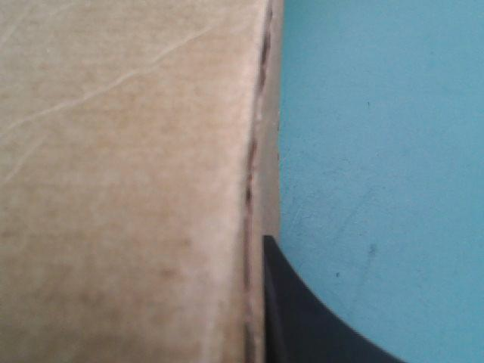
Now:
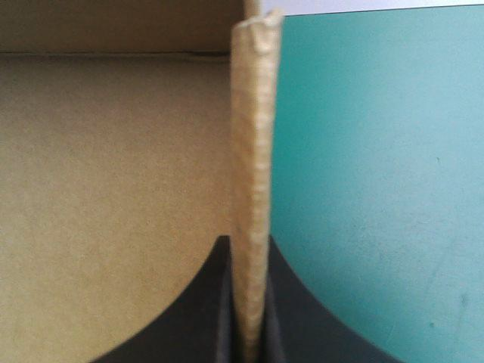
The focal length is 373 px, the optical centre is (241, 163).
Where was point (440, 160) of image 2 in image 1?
[373, 105]
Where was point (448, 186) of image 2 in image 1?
[377, 133]
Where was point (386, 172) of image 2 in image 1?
[316, 110]
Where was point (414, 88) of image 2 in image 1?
[358, 25]
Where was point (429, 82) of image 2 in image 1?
[374, 21]
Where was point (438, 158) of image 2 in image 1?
[371, 103]
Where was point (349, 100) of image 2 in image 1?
[287, 25]
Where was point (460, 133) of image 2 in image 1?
[396, 79]
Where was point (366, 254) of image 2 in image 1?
[282, 197]
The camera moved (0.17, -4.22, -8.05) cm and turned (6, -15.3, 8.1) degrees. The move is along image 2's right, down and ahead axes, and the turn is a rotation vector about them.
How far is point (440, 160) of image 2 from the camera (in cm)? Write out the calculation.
Same point in image 1: (373, 105)
Lens distortion: small
Corrected for the turn = (373, 105) rotated by (-6, 15.3, -8.1) degrees = (488, 111)
Shift in y = 111 - 160 = -49 px
Pixels from centre = 111 - 163 = -52 px
Depth = (focal length × move down - pixels from centre × move ahead) / shift = (373 × (-4.22) - (-52) × (-8.05)) / (-49) = (-1574.06 - 418.6) / (-49) = -1992.66 / (-49) = 40.7 cm
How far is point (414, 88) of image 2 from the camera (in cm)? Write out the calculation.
Same point in image 1: (358, 25)
Lens distortion: small
Corrected for the turn = (358, 25) rotated by (-6, 15.3, -8.1) degrees = (452, 31)
Shift in y = 31 - 88 = -57 px
Pixels from centre = 31 - 163 = -132 px
Depth = (focal length × move down - pixels from centre × move ahead) / shift = (373 × (-4.22) - (-132) × (-8.05)) / (-57) = (-1574.06 - 1062.6) / (-57) = -2636.66 / (-57) = 46.3 cm
